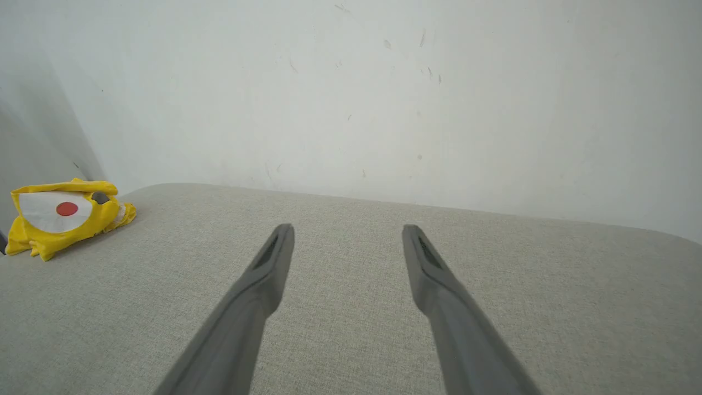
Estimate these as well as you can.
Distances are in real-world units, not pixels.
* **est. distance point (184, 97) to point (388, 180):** 0.567 metres
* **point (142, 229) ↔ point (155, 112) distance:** 0.489 metres
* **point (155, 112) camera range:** 0.748 metres
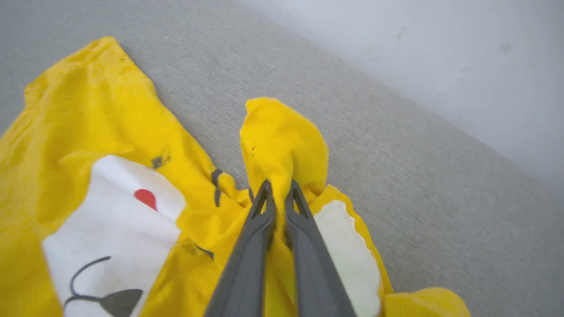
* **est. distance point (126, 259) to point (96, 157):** 0.083 metres
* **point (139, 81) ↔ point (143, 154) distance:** 0.078 metres
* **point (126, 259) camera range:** 0.123 metres
